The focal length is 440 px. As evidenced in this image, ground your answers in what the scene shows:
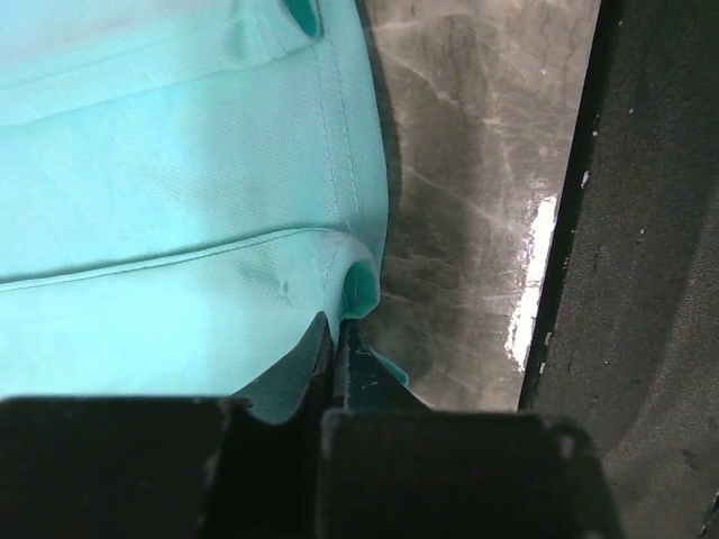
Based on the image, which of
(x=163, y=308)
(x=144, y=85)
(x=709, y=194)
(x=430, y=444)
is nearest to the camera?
(x=430, y=444)

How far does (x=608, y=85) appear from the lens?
0.122 meters

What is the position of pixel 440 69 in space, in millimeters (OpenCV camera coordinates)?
(25, -61, 131)

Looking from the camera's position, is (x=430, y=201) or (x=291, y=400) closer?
(x=291, y=400)

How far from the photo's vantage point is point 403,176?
0.143 metres

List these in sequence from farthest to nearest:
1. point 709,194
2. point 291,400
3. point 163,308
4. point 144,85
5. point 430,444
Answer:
point 163,308
point 144,85
point 709,194
point 291,400
point 430,444

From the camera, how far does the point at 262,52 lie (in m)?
0.136

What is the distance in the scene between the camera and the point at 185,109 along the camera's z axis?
0.148 meters

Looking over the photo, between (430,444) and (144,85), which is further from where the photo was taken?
(144,85)

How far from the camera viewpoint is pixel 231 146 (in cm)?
14.8

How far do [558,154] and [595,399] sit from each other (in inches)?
3.26

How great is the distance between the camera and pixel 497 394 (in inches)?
6.21

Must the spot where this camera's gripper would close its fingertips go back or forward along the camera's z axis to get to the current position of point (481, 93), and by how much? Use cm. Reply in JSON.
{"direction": "back", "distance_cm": 1.8}

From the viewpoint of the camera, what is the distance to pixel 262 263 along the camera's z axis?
0.521 ft

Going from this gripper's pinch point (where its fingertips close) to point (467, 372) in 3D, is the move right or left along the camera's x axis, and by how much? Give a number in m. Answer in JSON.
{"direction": "right", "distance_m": 0.045}

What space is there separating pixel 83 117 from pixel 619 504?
23.8 centimetres

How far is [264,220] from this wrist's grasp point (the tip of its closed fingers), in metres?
0.045

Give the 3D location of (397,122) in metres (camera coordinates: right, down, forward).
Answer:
(0.012, -0.047, 0.139)

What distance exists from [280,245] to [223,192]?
27 mm

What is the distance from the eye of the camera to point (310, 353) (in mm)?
106

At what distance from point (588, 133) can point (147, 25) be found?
0.140 meters

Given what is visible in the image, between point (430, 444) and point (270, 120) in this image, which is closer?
point (430, 444)

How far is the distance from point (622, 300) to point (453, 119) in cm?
7.8

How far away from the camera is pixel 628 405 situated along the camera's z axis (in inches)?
5.73

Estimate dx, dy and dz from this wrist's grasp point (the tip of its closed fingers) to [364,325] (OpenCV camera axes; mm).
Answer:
(8, 2, 13)

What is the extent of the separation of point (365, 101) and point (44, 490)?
129mm

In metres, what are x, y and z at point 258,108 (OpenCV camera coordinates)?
(-0.032, -0.053, 0.142)
